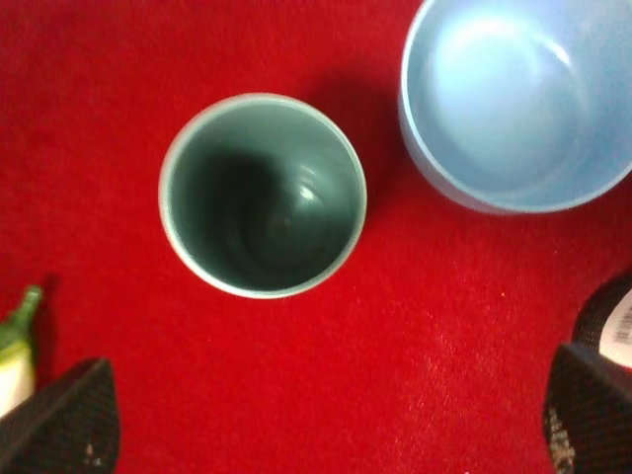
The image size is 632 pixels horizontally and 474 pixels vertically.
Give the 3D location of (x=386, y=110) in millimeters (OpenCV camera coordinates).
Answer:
(34, -68, 311)

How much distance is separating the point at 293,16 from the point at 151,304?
167 millimetres

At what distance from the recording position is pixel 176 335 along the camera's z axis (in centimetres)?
29.8

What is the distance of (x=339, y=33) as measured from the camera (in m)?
0.317

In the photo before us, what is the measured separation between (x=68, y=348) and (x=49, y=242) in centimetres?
5.4

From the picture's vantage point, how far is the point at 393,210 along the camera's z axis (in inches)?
11.99

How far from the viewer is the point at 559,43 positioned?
1.013 ft

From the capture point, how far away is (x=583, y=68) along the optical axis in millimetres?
305

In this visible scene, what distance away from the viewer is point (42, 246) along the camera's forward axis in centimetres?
30.5

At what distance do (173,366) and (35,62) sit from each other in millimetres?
174

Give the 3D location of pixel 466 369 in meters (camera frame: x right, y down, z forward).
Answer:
(0.071, 0.063, 0.293)

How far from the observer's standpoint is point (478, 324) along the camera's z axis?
29.7 cm

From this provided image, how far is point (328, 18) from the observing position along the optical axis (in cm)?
31.8

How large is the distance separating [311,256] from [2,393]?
6.21 inches

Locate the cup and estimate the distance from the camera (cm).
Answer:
(264, 194), 29.8 cm
